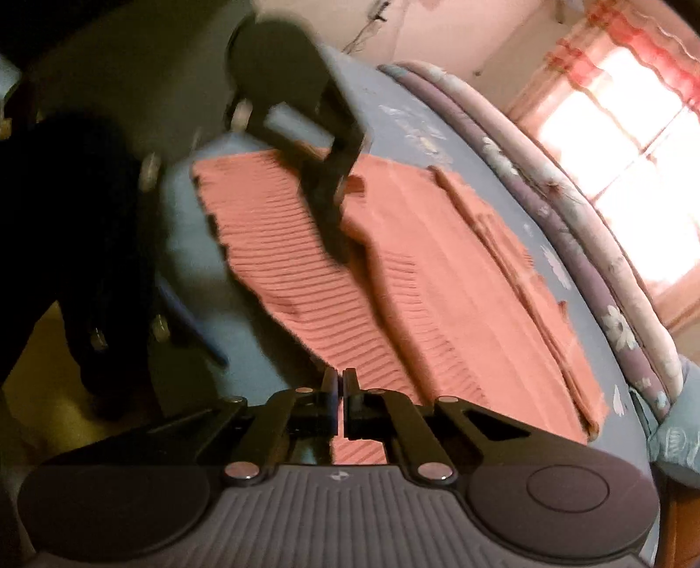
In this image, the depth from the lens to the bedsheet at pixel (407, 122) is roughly 726 millimetres.
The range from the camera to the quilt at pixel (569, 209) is 884 millimetres.
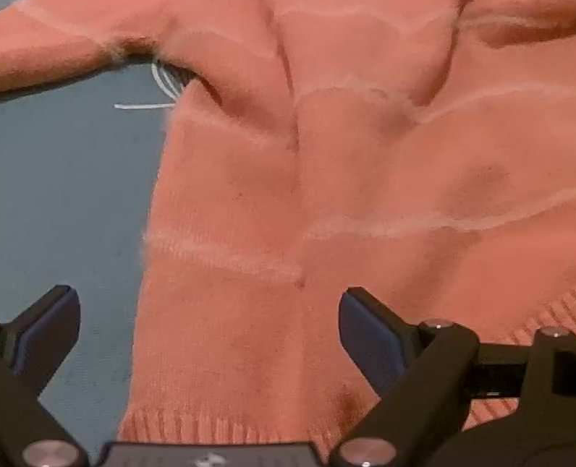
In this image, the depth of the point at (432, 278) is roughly 245 millimetres.
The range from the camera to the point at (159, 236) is 251 millimetres.
